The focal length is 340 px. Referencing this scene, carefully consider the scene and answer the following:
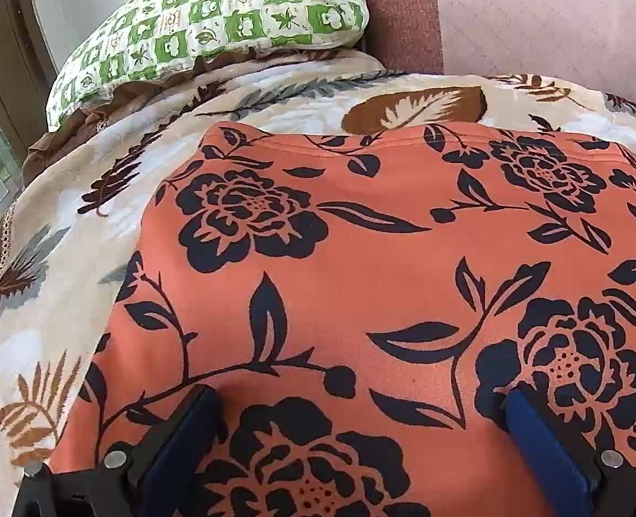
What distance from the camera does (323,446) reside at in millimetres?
91

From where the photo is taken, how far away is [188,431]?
0.082 m

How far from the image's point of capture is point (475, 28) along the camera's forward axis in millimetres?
328

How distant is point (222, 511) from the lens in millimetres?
76

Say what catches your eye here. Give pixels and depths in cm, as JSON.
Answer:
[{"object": "orange floral garment", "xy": [390, 297], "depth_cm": 12.0}]

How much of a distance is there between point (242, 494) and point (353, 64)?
41.8cm

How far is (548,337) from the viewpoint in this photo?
0.098 m

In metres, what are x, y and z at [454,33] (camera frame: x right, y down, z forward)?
(0.164, -0.300, 0.339)

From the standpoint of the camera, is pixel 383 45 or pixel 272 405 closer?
pixel 272 405

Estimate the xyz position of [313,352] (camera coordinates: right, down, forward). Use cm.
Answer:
(-0.2, 3.1, 10.9)

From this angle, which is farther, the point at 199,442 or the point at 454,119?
the point at 454,119

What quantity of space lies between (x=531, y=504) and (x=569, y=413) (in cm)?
3.5

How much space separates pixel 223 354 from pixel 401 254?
7.9 centimetres

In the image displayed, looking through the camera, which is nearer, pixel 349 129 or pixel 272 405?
pixel 272 405

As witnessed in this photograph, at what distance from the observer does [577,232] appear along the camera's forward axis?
0.126 meters

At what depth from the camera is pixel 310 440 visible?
92 mm

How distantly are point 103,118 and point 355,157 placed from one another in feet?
1.039

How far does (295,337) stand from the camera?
11.2cm
